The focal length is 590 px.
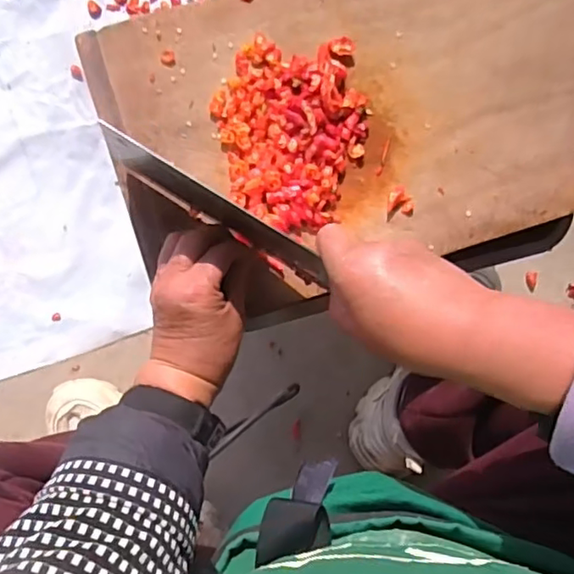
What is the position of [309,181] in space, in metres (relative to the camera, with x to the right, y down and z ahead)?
(0.017, -0.080, 0.458)

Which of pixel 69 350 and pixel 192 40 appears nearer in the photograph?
pixel 192 40

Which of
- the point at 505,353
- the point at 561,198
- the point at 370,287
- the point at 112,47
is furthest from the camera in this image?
the point at 561,198

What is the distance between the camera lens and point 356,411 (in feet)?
2.364

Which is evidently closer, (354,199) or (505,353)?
(505,353)

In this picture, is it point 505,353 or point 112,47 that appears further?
point 112,47

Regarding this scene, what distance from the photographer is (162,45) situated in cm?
46.3

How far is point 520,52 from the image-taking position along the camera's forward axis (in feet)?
1.667

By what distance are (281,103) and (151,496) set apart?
11.91 inches

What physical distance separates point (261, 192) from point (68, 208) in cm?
33.1

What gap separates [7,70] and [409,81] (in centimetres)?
47.5

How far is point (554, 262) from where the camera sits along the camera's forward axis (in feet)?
2.542

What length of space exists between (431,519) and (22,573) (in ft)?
0.766

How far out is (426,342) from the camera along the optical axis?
318 mm

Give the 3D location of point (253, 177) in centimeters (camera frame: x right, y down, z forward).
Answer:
(-2.6, -8.3, 46.0)

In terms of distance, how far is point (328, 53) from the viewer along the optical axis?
18.83 inches

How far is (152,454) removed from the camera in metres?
0.344

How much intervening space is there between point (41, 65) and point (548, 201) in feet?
1.871

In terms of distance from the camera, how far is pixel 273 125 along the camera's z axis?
18.18 inches

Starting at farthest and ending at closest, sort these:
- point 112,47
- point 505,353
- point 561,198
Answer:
point 561,198 → point 112,47 → point 505,353

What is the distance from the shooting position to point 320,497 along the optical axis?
0.360 meters

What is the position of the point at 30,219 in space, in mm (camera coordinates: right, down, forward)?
(-299, -78, 686)

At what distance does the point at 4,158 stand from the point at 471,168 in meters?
0.518
